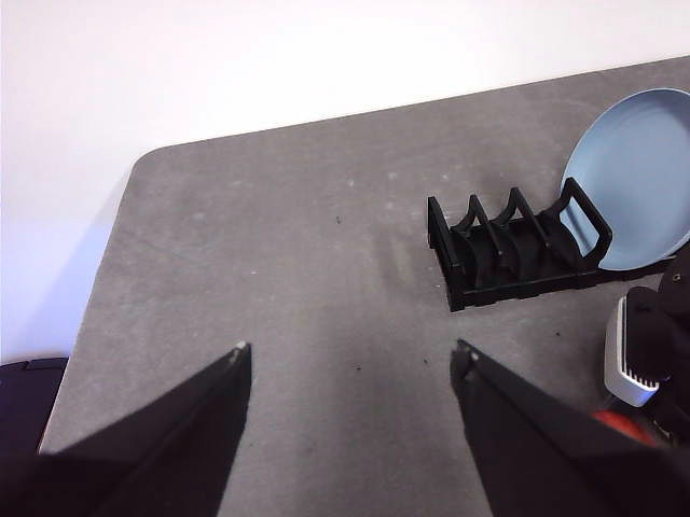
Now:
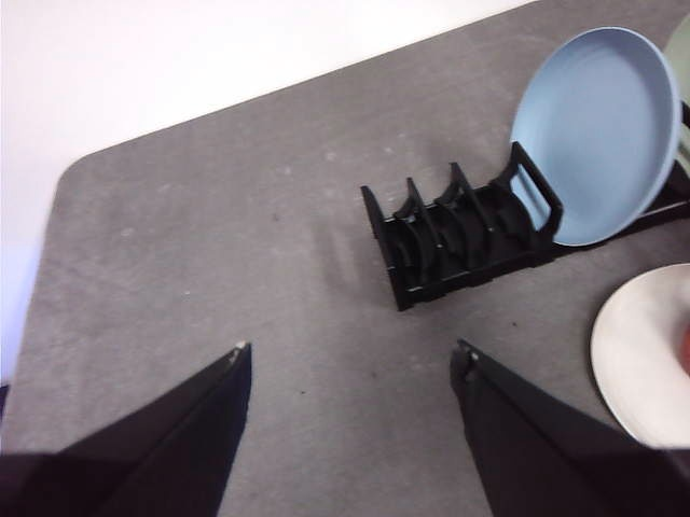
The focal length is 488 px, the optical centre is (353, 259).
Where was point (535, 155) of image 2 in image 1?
[586, 191]
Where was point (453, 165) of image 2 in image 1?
[513, 189]
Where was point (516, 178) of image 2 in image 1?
[565, 211]
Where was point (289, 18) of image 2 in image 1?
[369, 55]
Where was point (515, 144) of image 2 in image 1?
[569, 180]
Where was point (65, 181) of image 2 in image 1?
[141, 166]
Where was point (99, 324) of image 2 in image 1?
[169, 290]
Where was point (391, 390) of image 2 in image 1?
[442, 376]
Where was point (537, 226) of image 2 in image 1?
[583, 253]
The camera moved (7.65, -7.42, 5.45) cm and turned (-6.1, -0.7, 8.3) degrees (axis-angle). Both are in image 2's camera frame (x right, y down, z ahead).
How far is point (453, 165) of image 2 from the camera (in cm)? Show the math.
Match in image 1: (513, 189)
Lens distortion: small
Without the rotation = (513, 189) rotated by (6.1, 0.7, -8.3) degrees = (508, 111)
Parallax in x = 508 − 453 = 55 px
Pixels from centre = 508 − 353 = 155 px
Depth = (focal length × move right − pixels from centre × move ahead) / parallax = (488 × 7.65 − 155 × 5.45) / 55 = (3733.2 − 844.75) / 55 = 2888.45 / 55 = 52.5 cm
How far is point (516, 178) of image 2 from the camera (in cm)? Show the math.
Match in image 1: (565, 211)
Lens distortion: small
Without the rotation = (565, 211) rotated by (6.1, 0.7, -8.3) degrees = (563, 126)
Parallax in y = 126 − 178 = -52 px
Pixels from centre = 126 − 259 = -133 px
Depth = (focal length × move down − pixels from centre × move ahead) / parallax = (488 × (-7.42) − (-133) × 5.45) / (-52) = (-3620.96 − (-724.85)) / (-52) = -2896.11 / (-52) = 55.7 cm
